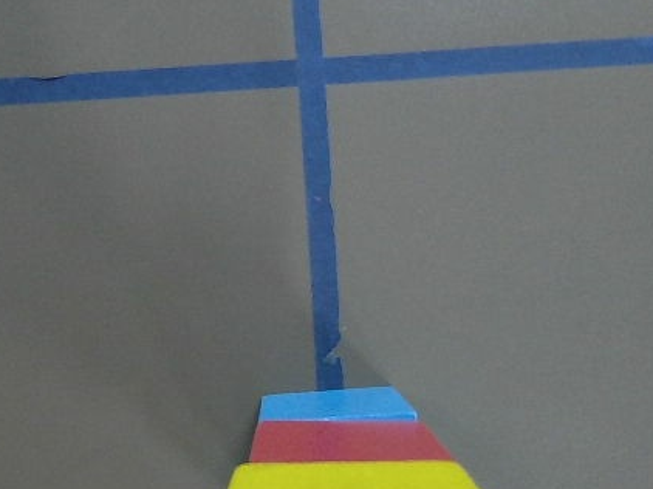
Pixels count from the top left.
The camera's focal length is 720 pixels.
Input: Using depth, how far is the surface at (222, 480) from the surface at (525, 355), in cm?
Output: Close to 12.1 cm.
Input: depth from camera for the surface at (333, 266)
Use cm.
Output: Approximately 26.5 cm.
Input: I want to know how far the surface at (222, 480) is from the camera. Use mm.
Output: Close to 261 mm.
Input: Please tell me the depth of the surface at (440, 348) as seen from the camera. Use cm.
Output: Depth: 26.6 cm.
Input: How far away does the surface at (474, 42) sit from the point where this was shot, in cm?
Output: Roughly 26.9 cm from the viewpoint.
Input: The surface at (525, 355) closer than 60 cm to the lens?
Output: Yes.
